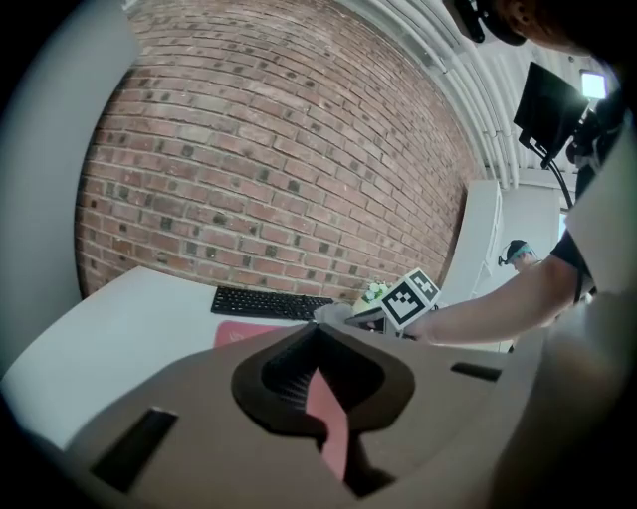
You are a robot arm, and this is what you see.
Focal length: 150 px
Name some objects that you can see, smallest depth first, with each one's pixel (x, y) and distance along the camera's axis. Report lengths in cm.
black keyboard: [227, 300]; 37.6 cm
green and white plant: [375, 290]; 52.4 cm

